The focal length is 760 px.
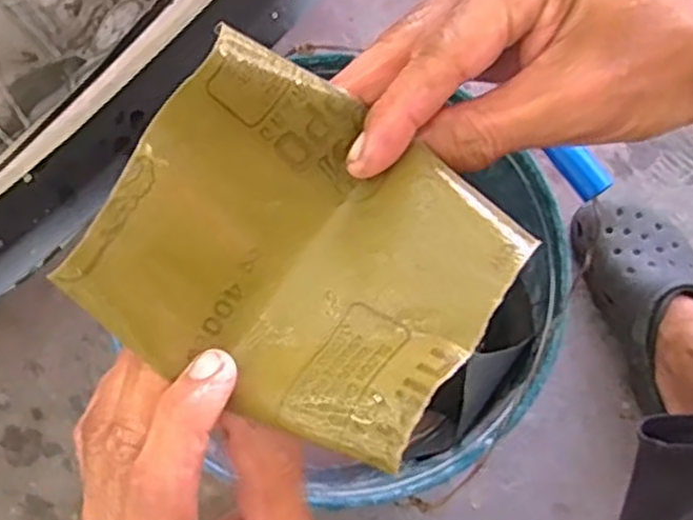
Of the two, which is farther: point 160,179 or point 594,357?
point 594,357

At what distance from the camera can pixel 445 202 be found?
0.255 m

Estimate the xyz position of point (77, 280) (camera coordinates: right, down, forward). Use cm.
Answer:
(-8.1, 0.6, 22.3)

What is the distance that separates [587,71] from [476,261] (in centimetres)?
7.5

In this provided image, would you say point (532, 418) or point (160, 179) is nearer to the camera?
point (160, 179)

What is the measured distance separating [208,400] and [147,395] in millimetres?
23

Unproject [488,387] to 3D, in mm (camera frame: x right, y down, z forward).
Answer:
(93, 85, 513)

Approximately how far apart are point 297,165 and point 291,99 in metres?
0.024

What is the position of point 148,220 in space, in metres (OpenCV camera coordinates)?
(-0.062, -0.012, 0.234)

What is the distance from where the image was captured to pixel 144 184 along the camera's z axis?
22.8 cm

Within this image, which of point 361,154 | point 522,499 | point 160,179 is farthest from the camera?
point 522,499

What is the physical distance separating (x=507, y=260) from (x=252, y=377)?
92mm

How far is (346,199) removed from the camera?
27.0 centimetres

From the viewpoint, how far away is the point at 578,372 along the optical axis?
32.92 inches

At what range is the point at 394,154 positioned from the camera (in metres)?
0.259

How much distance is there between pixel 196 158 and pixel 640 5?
0.504ft

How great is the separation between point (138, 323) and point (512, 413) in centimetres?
30.8

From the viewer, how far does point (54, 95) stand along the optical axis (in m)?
0.490

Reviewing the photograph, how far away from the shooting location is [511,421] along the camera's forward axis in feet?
1.582

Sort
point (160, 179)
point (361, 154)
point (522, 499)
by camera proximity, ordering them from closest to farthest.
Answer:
point (160, 179) < point (361, 154) < point (522, 499)

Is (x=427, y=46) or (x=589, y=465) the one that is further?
(x=589, y=465)

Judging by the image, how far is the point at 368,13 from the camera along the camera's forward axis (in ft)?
2.966

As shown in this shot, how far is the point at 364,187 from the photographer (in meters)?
0.269
